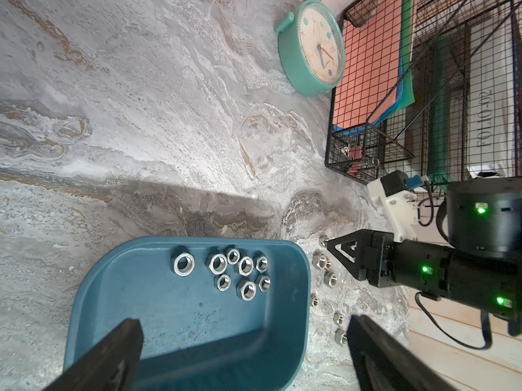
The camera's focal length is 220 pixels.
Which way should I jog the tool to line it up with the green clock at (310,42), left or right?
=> right
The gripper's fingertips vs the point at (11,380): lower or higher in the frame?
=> Higher
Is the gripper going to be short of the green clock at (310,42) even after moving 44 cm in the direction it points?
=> No
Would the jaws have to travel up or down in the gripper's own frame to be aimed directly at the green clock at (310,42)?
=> up
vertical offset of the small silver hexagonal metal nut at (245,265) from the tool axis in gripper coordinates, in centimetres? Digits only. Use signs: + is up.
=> -12
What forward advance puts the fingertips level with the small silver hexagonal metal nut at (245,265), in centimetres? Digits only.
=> 17
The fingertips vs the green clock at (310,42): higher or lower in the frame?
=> Lower
